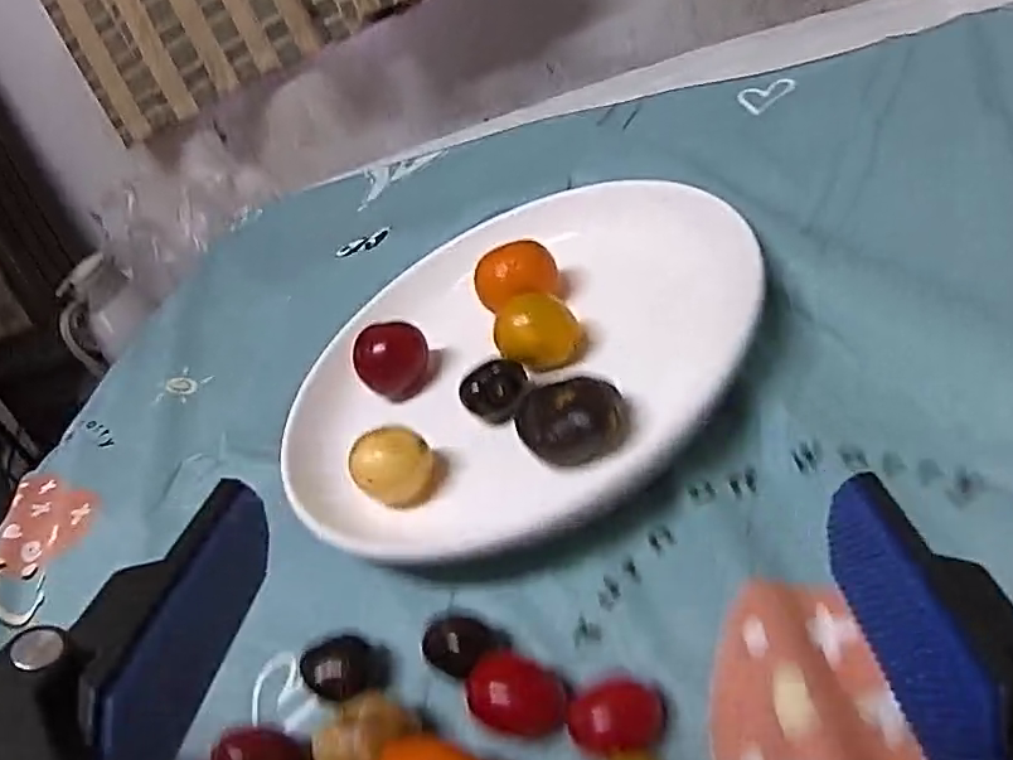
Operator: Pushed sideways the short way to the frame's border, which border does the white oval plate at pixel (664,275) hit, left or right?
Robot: right
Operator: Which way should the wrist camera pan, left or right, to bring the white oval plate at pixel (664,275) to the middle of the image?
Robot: right
